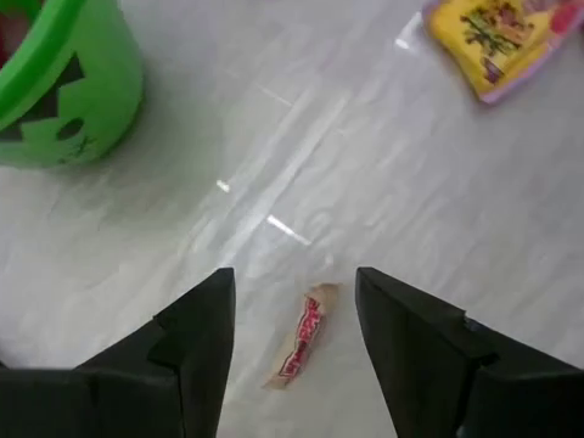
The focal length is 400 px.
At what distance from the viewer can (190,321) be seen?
0.07m

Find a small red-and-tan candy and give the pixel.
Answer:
(302, 341)

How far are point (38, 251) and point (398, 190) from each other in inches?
9.52

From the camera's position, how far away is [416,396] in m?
0.08

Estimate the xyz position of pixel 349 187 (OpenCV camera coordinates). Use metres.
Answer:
(0.036, -0.020, 0.255)

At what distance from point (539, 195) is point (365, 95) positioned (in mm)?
123

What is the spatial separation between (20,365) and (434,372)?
0.909ft

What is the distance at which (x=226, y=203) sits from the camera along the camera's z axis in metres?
0.26

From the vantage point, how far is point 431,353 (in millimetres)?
70

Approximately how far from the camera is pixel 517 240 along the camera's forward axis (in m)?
0.25

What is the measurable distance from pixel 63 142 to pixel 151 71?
0.10 meters

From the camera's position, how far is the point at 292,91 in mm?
263

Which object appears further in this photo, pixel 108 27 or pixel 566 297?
pixel 566 297

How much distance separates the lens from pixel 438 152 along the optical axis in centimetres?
25.7

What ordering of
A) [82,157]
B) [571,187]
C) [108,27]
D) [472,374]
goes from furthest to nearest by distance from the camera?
1. [571,187]
2. [82,157]
3. [108,27]
4. [472,374]

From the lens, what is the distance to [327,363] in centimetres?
24.2

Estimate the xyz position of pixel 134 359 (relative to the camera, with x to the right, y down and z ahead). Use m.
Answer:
(-0.024, 0.022, 0.058)

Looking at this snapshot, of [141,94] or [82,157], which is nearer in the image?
[82,157]
